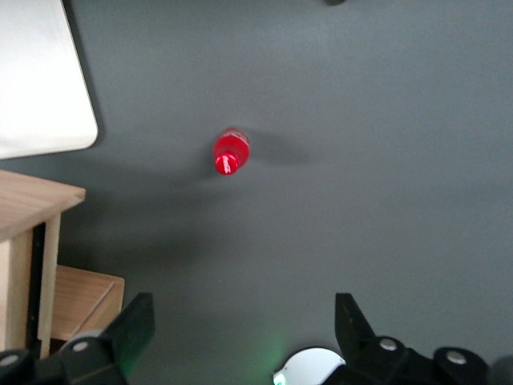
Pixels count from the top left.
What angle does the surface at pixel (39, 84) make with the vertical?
90 degrees

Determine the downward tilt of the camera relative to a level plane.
72 degrees

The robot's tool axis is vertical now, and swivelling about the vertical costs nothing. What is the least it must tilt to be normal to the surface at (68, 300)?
88 degrees

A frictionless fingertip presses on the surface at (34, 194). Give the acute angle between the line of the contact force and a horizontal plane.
1 degree

